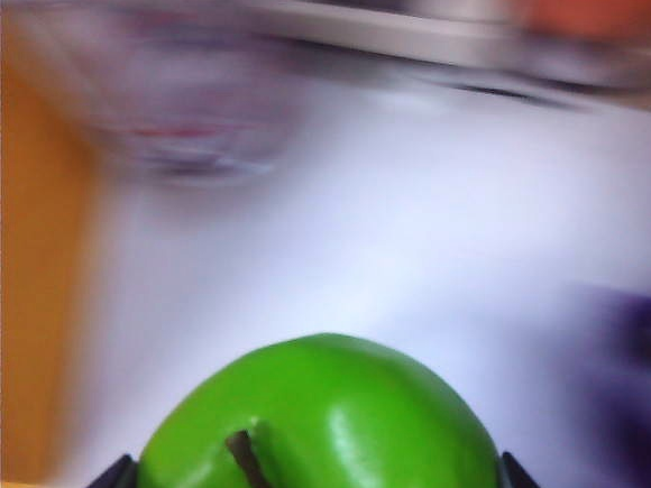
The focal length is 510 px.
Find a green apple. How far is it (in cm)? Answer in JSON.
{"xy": [367, 447], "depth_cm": 9.4}
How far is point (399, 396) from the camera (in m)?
0.101
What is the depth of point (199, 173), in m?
0.217
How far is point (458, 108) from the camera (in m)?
0.210
